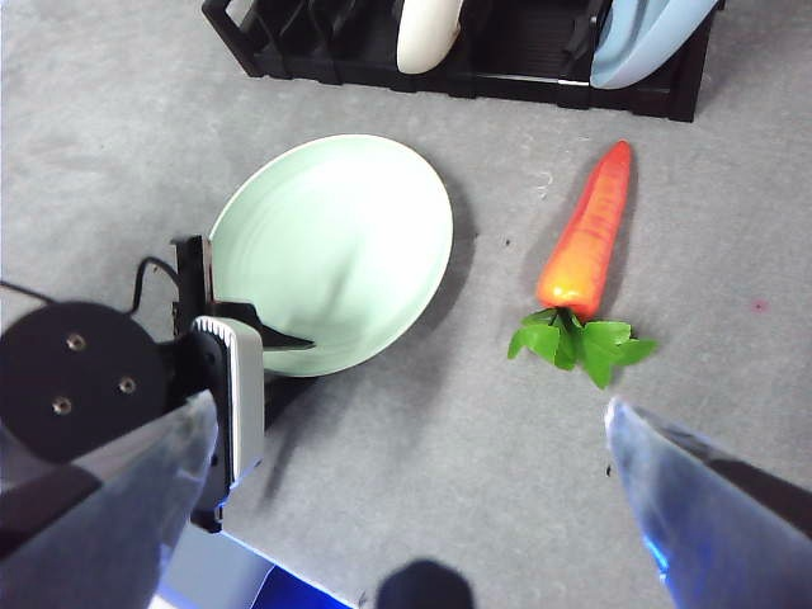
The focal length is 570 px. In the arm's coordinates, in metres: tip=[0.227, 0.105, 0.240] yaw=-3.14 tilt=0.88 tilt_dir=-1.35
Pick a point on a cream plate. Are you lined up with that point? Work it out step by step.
Cream plate: at (336, 241)
Where the gripper would land if lowered vertically: (511, 529)
Gap right in the picture: about -0.122 m
Gap up in the picture: about 0.213 m
Picture right, in the arm's axes = (cos(yaw), sin(yaw)) = (cos(-3.14), sin(-3.14)) = (-1.000, -0.002)
Picture up, in the arm's axes = (-sin(yaw), cos(yaw)) = (0.002, -1.000)
Move = gap right * picture right + gap up * picture up = -0.122 * (-1.000, -0.002) + 0.213 * (0.002, -1.000) = (0.122, -0.213) m
Target = tip + move = (0.227, 0.105) + (0.122, -0.213) = (0.349, -0.108) m
Length of the move = sqrt(0.122^2 + (-0.213)^2) = 0.245 m
Lined up (within 0.02 m)? 0.245 >= 0.02, so no
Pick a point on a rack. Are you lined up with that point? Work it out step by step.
Rack: at (508, 58)
Where the gripper would land if lowered vertically: (511, 529)
Gap right in the picture: about 0.024 m
Gap up in the picture: about 0.353 m
Picture right, in the arm's axes = (cos(yaw), sin(yaw)) = (cos(-3.14), sin(-3.14)) = (-1.000, -0.002)
Picture up, in the arm's axes = (-sin(yaw), cos(yaw)) = (0.002, -1.000)
Move = gap right * picture right + gap up * picture up = 0.024 * (-1.000, -0.002) + 0.353 * (0.002, -1.000) = (-0.023, -0.353) m
Target = tip + move = (0.227, 0.105) + (-0.023, -0.353) = (0.204, -0.248) m
Length of the move = sqrt((-0.023)^2 + (-0.353)^2) = 0.354 m
Lined up (within 0.02 m)? 0.354 >= 0.02, so no
